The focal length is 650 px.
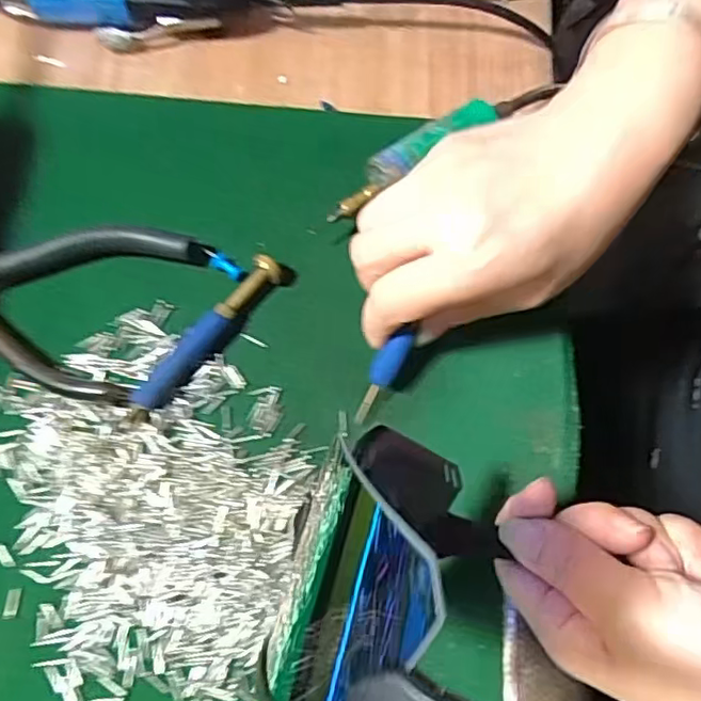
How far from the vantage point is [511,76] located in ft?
1.195

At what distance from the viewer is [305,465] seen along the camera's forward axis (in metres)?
0.274

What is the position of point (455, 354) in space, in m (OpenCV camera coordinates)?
(0.048, 0.002, 0.293)

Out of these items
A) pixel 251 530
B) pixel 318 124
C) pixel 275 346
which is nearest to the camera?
pixel 251 530

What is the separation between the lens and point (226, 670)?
0.803ft

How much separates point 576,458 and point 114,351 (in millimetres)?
210

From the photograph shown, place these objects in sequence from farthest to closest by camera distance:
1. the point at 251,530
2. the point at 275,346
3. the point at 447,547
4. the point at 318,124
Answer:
the point at 318,124, the point at 275,346, the point at 251,530, the point at 447,547

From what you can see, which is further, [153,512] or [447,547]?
[153,512]

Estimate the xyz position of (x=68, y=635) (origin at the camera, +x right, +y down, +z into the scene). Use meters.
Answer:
(-0.110, 0.112, 0.250)

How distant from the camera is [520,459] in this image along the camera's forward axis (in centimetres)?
27.6

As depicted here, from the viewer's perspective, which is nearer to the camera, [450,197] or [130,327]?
[450,197]

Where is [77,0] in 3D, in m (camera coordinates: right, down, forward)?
(-0.137, -0.175, 0.346)

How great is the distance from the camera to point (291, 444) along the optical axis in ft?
0.912

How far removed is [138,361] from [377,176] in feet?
0.450

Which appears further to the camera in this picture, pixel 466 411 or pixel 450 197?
pixel 466 411

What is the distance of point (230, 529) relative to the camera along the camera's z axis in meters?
0.263

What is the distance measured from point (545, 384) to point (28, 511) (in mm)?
227

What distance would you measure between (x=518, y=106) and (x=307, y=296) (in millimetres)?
147

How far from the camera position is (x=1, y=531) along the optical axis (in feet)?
0.872

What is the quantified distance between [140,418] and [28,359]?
5.3 cm

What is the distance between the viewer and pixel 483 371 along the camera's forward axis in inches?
11.40

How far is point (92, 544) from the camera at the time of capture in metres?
0.262
